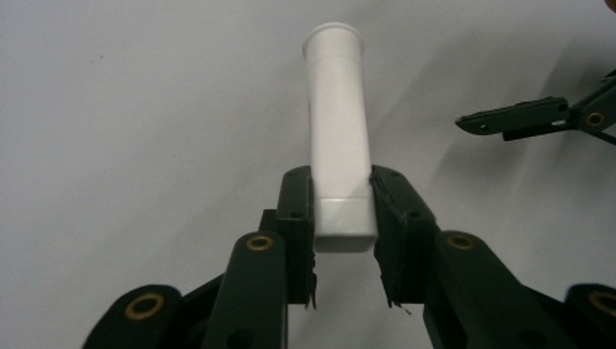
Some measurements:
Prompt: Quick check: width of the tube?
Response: ~0.016 metres

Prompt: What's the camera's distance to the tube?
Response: ~0.095 metres

